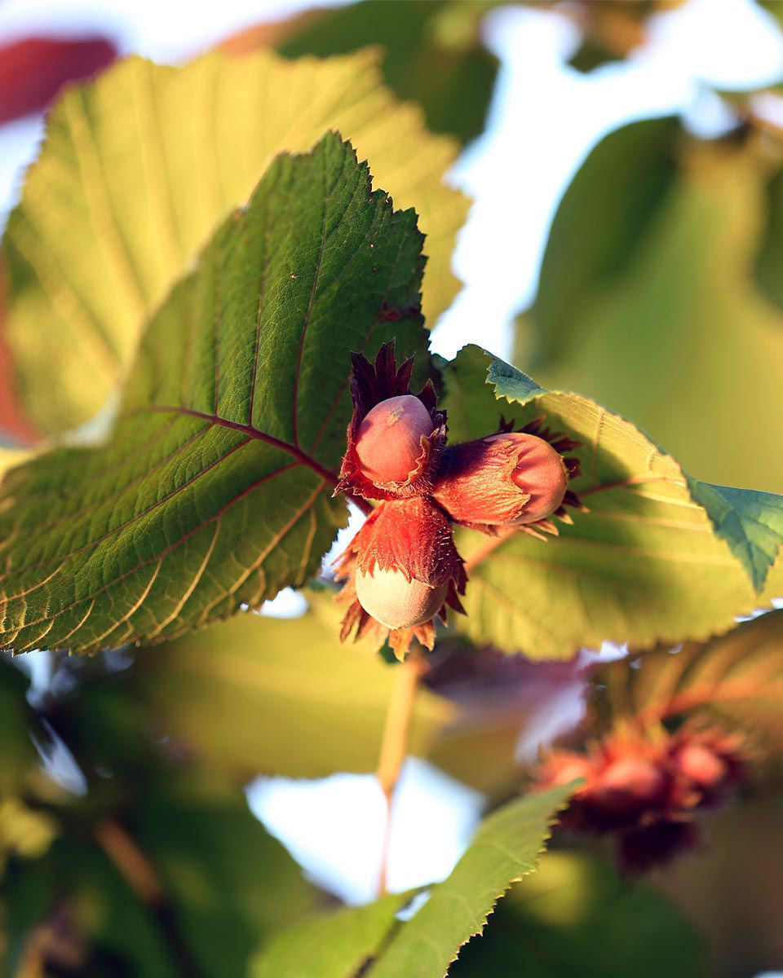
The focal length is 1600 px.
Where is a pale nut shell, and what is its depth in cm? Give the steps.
Pixel: (397, 597)
Edge pixels: (356, 588), (440, 606)
Span in the image = sqrt((440 - 356)^2 + (606 - 588)^2) = 86 px
True span: about 1.5 cm
Depth = focal length * true span / span in the image = 1600 * 1.5 / 86 = 27.9 cm
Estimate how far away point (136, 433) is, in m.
0.298
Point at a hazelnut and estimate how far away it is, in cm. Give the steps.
Pixel: (502, 480)
Edge pixels: (435, 486), (568, 474)
Span in the image = sqrt((568 - 435)^2 + (486 - 474)^2) = 134 px
True span: about 2.3 cm
Depth = focal length * true span / span in the image = 1600 * 2.3 / 134 = 27.5 cm
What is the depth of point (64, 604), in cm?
30.0
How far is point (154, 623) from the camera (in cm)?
31.5
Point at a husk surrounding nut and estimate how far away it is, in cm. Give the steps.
Pixel: (402, 564)
Edge pixels: (378, 642), (420, 495)
Span in the image = sqrt((420 - 378)^2 + (642 - 495)^2) = 153 px
True span: about 2.7 cm
Depth = focal length * true span / span in the image = 1600 * 2.7 / 153 = 28.2 cm
